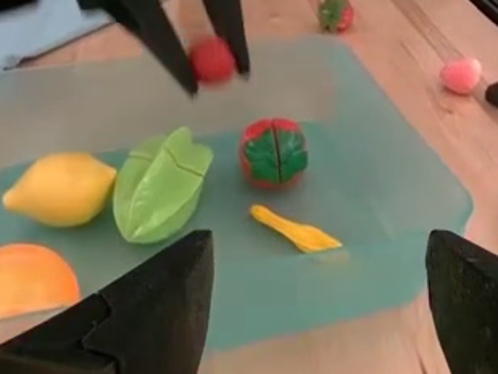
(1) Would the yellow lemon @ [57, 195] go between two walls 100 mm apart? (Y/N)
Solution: Y.
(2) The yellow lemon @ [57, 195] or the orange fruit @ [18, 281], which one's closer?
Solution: The orange fruit.
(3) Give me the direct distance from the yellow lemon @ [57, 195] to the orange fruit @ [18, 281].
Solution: About 76 mm.
